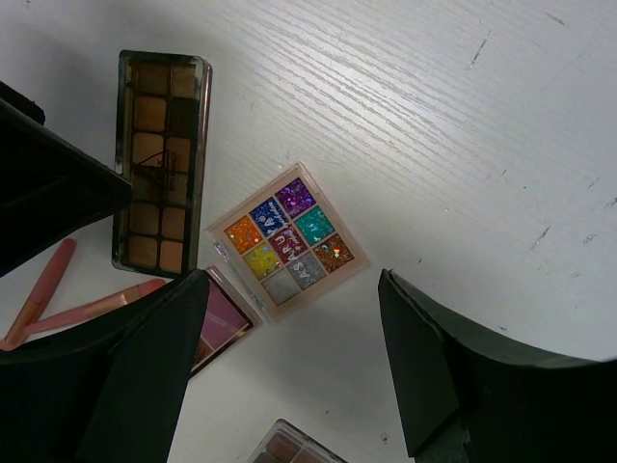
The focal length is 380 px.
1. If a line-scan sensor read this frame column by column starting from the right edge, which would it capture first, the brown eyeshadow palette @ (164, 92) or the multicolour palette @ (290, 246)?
The multicolour palette.
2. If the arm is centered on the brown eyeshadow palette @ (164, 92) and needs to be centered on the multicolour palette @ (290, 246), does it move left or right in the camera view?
Right.
